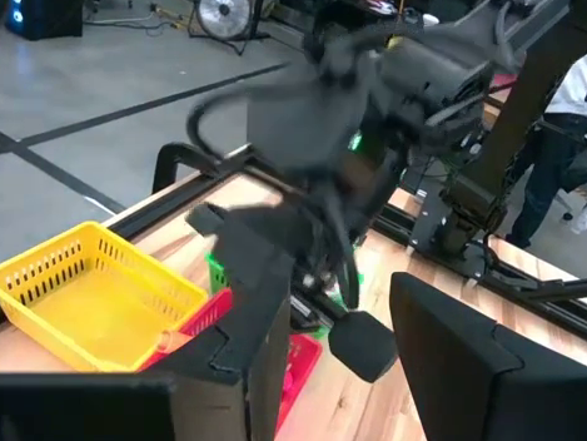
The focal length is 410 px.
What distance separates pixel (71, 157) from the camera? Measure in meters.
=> 1.99 metres.
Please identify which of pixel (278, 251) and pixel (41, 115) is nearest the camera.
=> Pixel (278, 251).
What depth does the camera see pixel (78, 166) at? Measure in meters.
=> 1.95 metres.
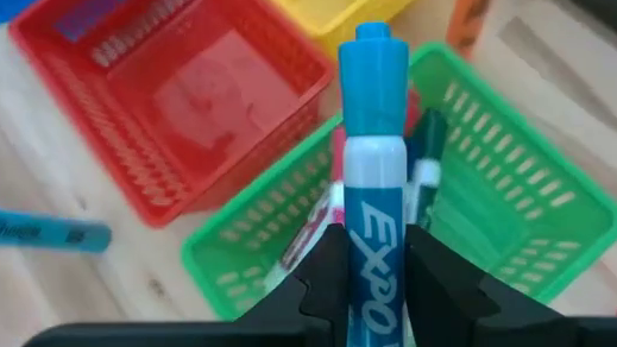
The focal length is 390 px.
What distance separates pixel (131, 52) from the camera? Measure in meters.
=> 0.27 metres.
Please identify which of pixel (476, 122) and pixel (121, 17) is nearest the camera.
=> Pixel (476, 122).
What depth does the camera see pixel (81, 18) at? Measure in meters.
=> 0.24 metres.
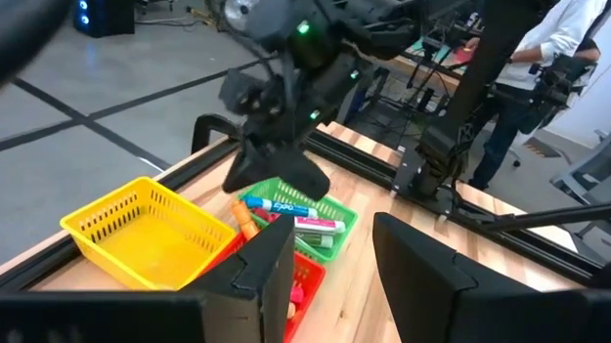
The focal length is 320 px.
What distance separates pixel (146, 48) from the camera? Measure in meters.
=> 2.99 metres.
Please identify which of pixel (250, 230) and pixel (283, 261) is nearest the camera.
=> Pixel (283, 261).
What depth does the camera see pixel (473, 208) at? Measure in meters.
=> 0.65 metres.
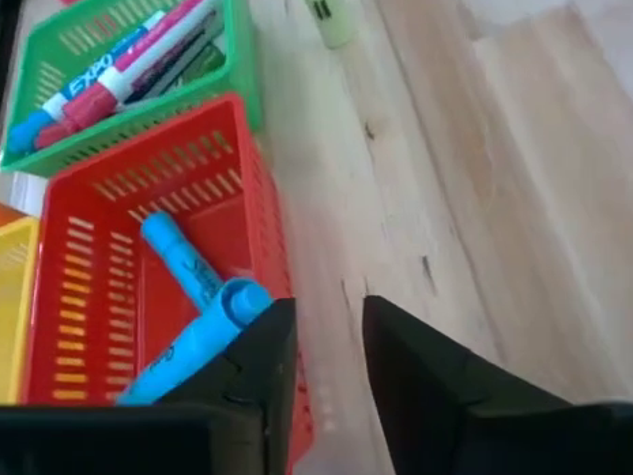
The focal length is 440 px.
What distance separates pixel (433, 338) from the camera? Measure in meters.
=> 0.08 metres.
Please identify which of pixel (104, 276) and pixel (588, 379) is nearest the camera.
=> Pixel (588, 379).
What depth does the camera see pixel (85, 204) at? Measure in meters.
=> 0.22 metres.
